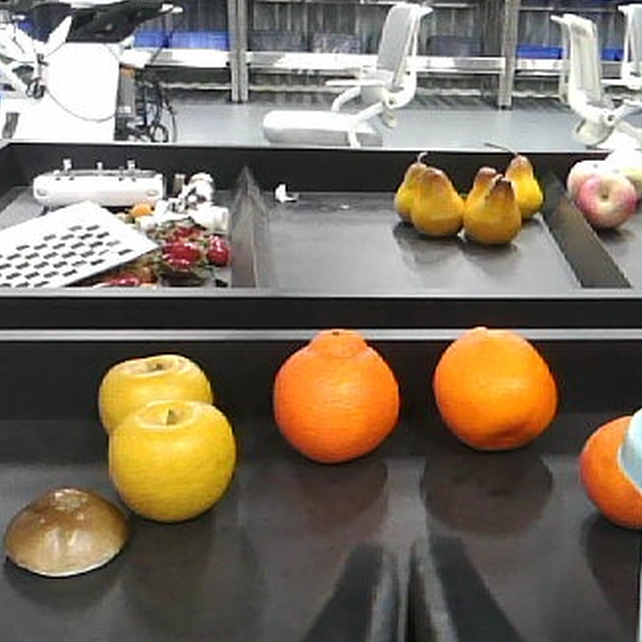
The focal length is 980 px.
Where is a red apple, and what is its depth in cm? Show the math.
Pixel: (605, 197)
Edge pixels: (591, 174), (621, 221)
Apparent size = √((621 − 591)² + (221 − 174)²) = 56 px
Actual size ≈ 7.7 cm
Distance from the camera = focal length × actual size ÷ apparent size = 980 × 7.7 ÷ 56 = 134.8 cm
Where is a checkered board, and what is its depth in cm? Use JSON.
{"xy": [80, 240], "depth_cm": 108.1}
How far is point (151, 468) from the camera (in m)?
0.608
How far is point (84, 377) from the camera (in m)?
0.766
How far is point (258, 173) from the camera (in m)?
1.486
